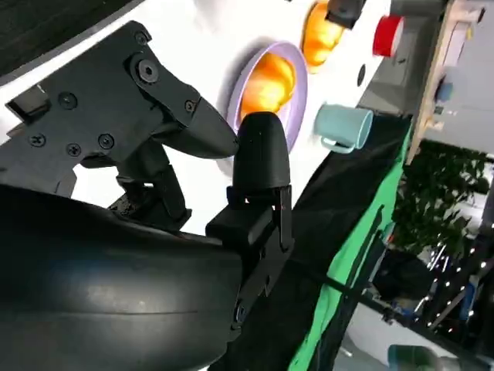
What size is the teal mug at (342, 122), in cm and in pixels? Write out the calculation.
Real span ≈ 9.5 cm
Edges: (337, 152), (346, 106)
Apparent span = √((346 - 337)² + (152 - 106)²) = 47 px
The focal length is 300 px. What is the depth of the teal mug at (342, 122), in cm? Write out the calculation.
Depth = focal length × real span / apparent span = 300 × 9.5 / 47 = 60.6 cm
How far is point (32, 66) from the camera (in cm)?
17.3
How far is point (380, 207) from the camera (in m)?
1.121
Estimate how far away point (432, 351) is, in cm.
119.3
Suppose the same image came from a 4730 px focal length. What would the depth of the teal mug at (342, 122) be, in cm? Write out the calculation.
Depth = focal length × real span / apparent span = 4730 × 9.5 / 47 = 956.1 cm
